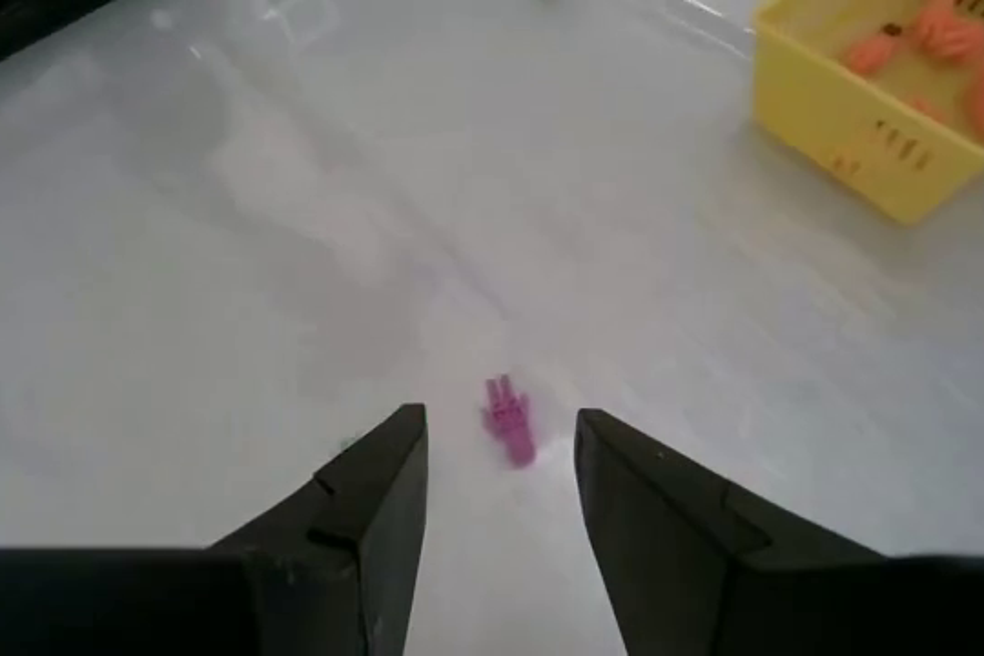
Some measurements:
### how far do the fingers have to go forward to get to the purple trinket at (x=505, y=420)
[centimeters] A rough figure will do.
12

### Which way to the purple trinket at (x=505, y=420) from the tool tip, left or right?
right

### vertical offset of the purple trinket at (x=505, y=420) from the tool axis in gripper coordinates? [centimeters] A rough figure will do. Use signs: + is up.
-7

